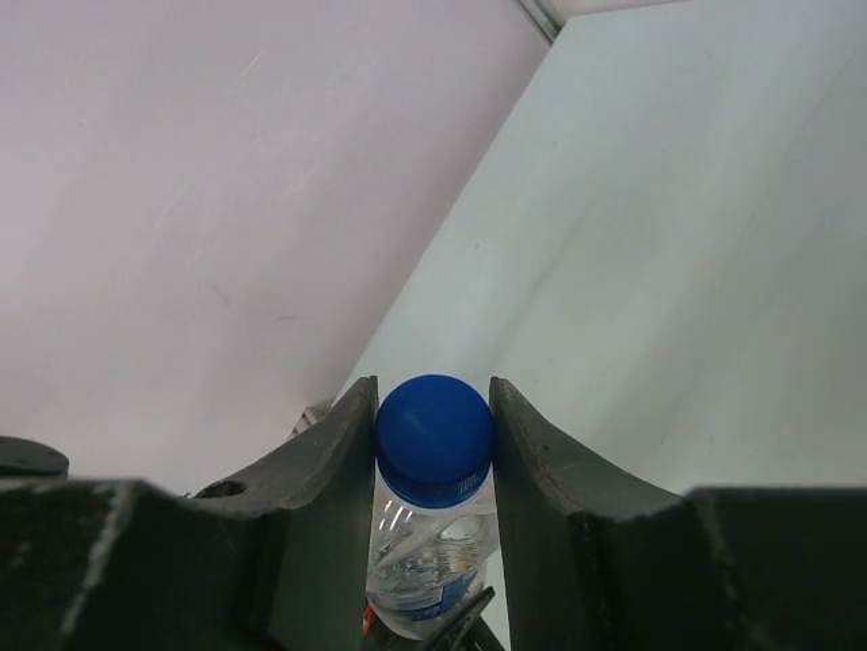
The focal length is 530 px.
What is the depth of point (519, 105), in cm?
80.5
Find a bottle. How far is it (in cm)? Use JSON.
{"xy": [431, 570], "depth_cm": 22.0}
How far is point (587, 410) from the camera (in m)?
0.515
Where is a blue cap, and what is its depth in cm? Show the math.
Pixel: (435, 421)
Edges: (434, 375), (434, 507)
Size in the image = 507 - 375 = 132 px
Real size ≈ 3.3 cm
Distance = focal length * real size / size in the image = 530 * 3.3 / 132 = 13.2 cm
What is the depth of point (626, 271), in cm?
54.8
